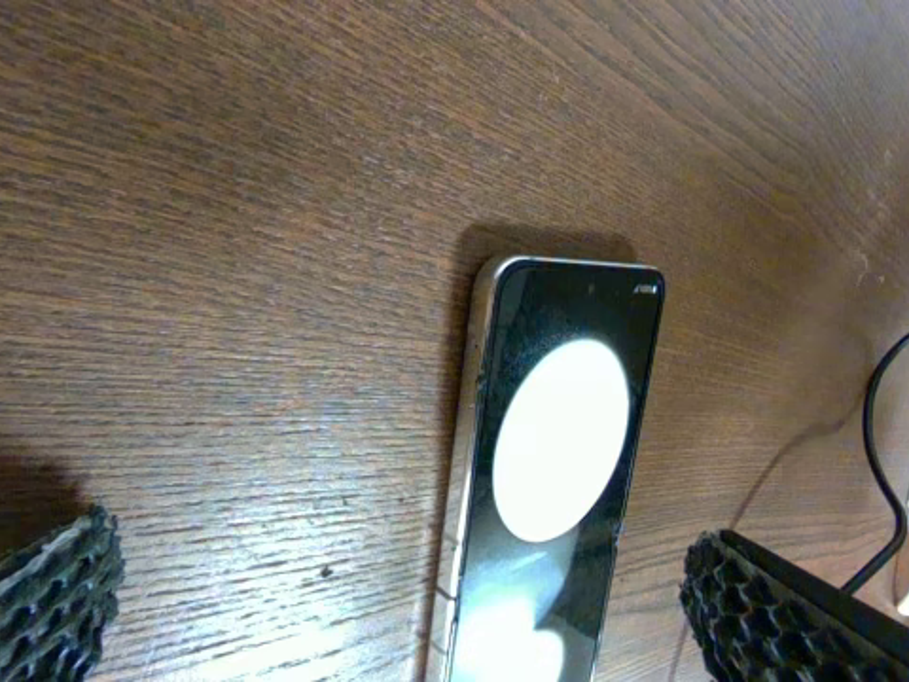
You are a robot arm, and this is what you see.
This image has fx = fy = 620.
up/down in my cam frame to face the phone
Answer in JSON. -> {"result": "up"}
How far in front of the end effector tip, along its axis, is the phone? Use mm. Answer in JSON. -> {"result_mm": 69}
Estimate how far the phone sits to the left or right of the gripper tips. Use mm. Answer in JSON. Positive means right. -> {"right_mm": 37}
